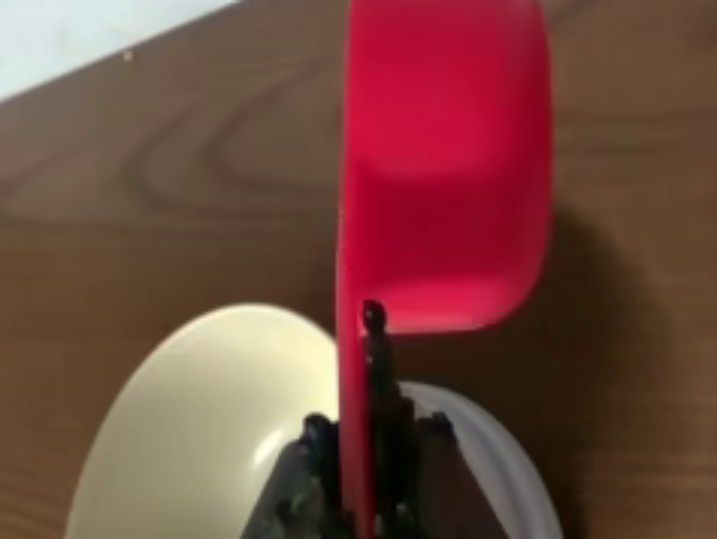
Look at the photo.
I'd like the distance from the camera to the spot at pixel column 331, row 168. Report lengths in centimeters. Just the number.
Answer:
48.9
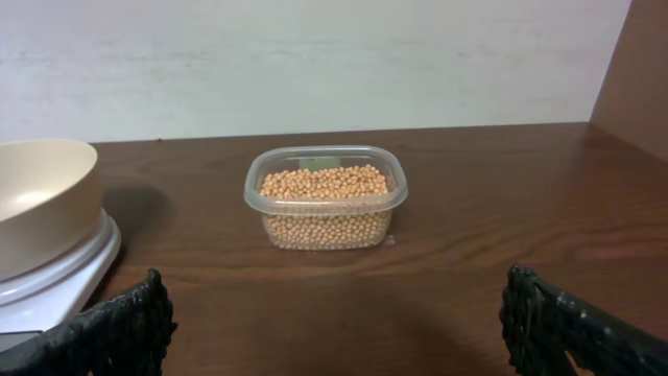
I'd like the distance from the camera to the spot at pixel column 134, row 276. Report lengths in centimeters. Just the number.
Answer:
32.3
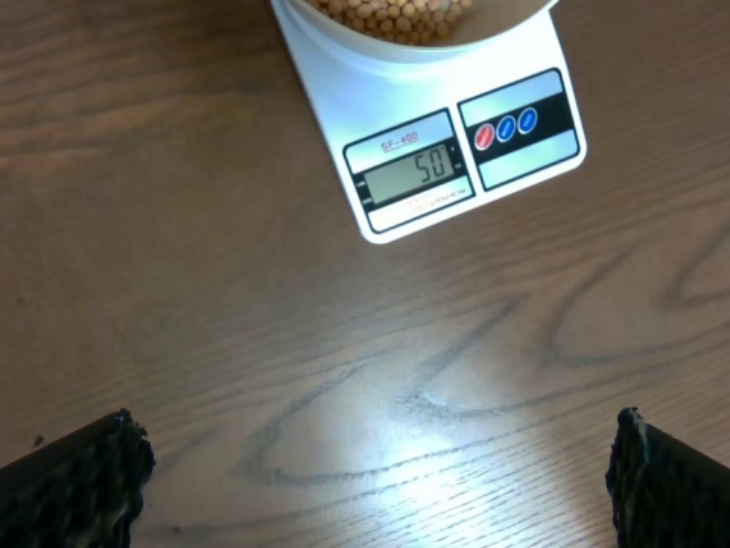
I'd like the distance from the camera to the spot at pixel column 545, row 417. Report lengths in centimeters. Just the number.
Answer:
32.9
